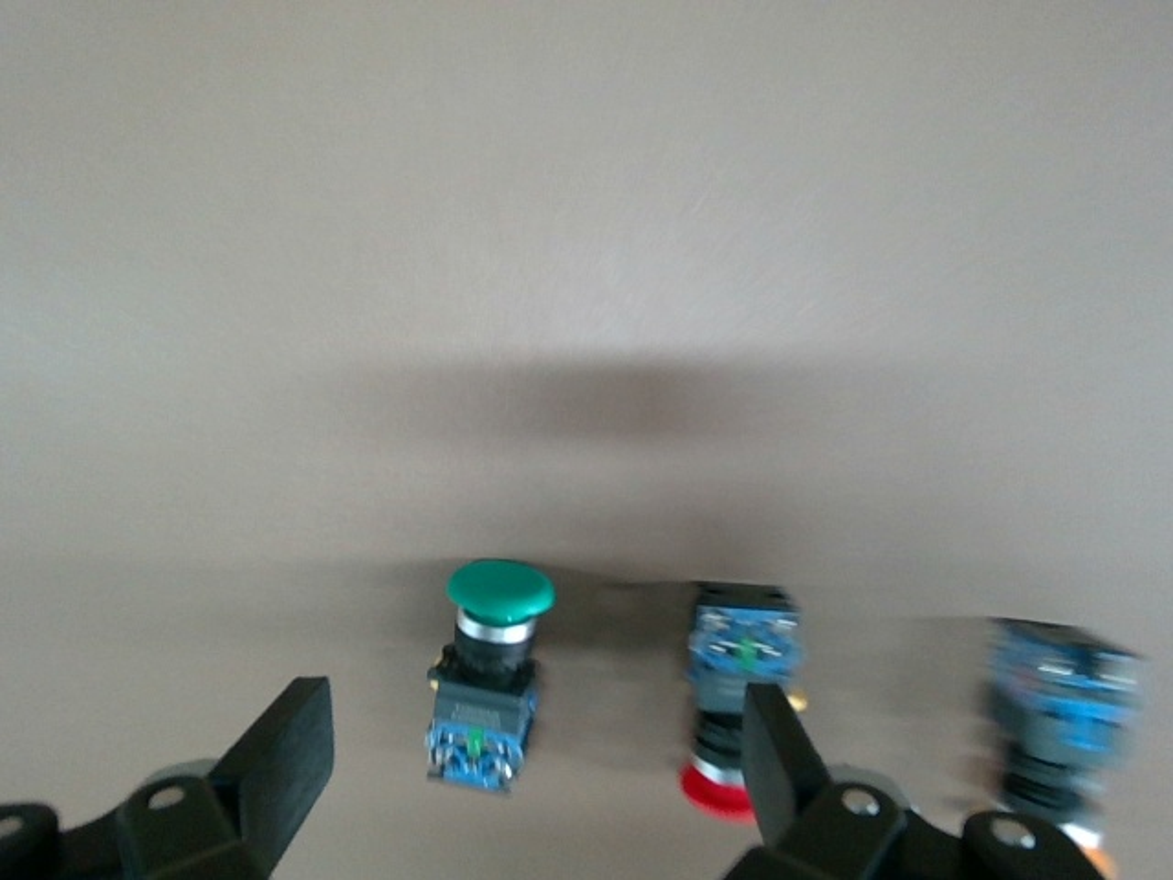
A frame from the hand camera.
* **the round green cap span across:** 37 millimeters
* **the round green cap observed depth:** 252 millimeters
